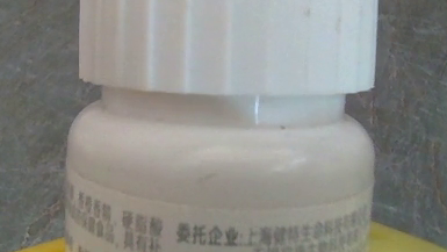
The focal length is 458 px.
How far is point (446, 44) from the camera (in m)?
0.446
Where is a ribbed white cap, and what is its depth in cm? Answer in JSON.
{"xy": [228, 34], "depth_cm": 5.4}
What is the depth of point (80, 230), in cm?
6.2
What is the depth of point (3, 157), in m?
0.306
